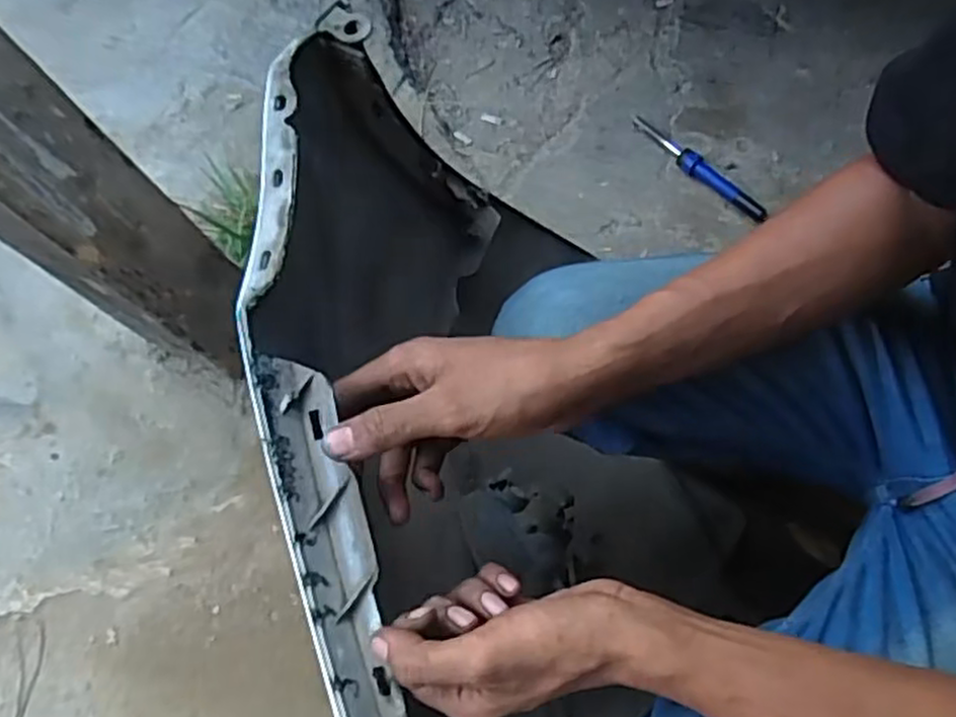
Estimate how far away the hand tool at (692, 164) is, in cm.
93.0
